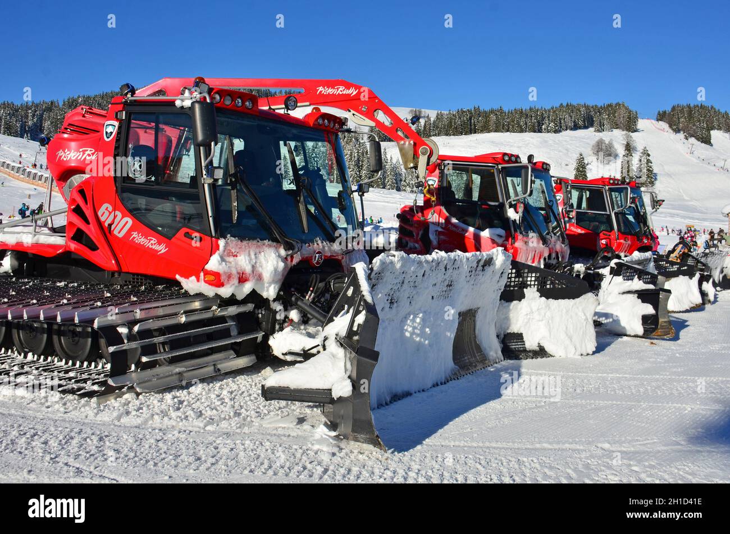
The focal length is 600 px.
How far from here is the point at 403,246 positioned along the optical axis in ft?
31.9

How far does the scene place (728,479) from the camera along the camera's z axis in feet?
9.63

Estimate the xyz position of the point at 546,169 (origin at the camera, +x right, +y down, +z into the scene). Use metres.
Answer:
(2.98, -1.60, 9.84)

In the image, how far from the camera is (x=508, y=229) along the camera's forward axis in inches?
340

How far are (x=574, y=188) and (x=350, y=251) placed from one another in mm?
10037

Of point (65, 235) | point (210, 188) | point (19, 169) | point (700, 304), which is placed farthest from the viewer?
point (19, 169)

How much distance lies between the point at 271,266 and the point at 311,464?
204cm

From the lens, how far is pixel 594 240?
43.3ft

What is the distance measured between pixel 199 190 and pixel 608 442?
349cm

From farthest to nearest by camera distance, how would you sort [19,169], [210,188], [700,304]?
[19,169] > [700,304] > [210,188]

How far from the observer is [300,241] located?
523 centimetres

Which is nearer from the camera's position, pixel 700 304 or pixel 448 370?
pixel 448 370

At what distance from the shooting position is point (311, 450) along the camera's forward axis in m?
3.37

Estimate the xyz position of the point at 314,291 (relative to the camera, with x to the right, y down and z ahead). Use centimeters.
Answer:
(-46, 22, 538)

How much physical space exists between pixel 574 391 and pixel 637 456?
161cm

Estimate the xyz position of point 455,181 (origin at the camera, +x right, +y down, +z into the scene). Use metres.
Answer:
(1.37, -1.29, 9.09)

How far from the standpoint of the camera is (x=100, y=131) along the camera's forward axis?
20.0 feet

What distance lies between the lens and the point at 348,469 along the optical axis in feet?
10.2

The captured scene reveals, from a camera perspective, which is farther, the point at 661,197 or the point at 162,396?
the point at 661,197

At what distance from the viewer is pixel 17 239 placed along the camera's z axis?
643 cm

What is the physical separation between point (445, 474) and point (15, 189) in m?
43.3

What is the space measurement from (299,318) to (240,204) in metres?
1.06

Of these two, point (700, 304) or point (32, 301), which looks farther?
point (700, 304)
